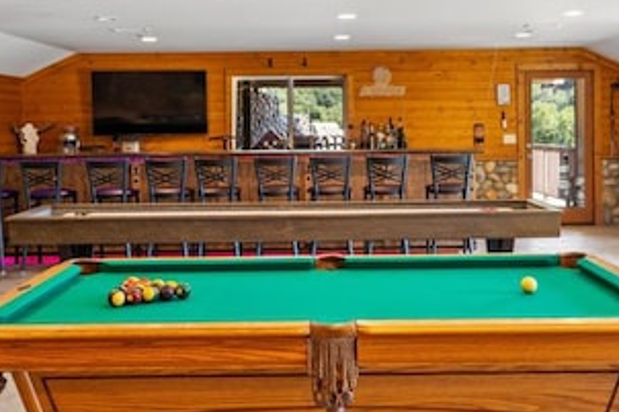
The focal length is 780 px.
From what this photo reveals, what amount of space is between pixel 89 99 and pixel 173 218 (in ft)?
18.9

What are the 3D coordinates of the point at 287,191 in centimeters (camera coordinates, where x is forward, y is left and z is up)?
(784, 21, 15)

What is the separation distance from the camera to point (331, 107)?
1060cm

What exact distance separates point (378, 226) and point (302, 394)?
2983mm

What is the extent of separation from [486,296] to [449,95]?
788cm

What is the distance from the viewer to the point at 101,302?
289 centimetres

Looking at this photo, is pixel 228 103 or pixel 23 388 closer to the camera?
pixel 23 388

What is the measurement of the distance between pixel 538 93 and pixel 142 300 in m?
8.70

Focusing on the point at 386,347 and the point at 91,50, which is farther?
the point at 91,50

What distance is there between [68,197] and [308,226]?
372 centimetres

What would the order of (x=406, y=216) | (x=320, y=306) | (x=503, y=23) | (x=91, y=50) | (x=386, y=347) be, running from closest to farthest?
(x=386, y=347), (x=320, y=306), (x=406, y=216), (x=503, y=23), (x=91, y=50)

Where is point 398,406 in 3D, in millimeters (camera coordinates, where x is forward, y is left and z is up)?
(2475, -277, -614)

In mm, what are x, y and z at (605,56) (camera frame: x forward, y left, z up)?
(10259, -3990, 2015)

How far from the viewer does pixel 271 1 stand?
616cm

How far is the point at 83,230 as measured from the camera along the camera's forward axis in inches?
205

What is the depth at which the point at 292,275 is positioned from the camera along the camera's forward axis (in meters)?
3.26

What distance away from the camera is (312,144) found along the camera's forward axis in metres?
9.96

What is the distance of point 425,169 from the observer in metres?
8.31

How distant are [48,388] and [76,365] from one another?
180mm

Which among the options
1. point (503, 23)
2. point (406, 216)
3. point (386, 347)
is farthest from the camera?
point (503, 23)

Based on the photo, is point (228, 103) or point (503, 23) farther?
point (228, 103)

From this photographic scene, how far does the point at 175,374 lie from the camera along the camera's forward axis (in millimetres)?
2399

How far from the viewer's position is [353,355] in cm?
231
